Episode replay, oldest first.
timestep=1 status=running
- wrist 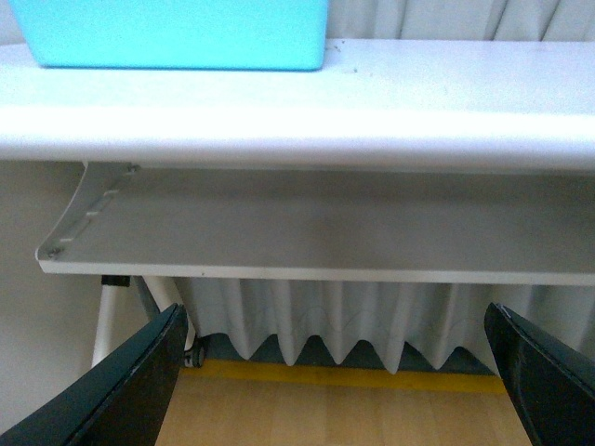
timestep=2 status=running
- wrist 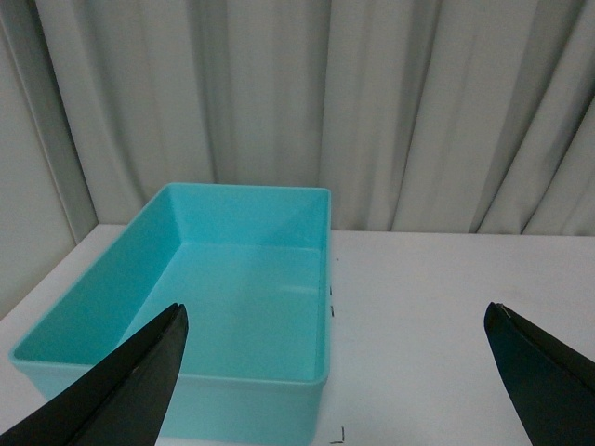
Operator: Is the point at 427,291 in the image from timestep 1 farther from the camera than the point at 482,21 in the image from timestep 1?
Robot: Yes
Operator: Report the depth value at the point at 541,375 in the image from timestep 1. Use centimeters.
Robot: 7.9
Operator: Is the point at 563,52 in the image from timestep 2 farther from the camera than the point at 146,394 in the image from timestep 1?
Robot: Yes
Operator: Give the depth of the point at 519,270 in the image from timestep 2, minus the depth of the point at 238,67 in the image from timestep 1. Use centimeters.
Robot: 21.8
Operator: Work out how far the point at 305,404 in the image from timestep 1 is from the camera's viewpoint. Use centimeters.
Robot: 84.0
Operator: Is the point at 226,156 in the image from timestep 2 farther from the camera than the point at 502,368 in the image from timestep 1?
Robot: Yes
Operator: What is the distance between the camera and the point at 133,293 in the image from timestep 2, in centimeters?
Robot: 44.6
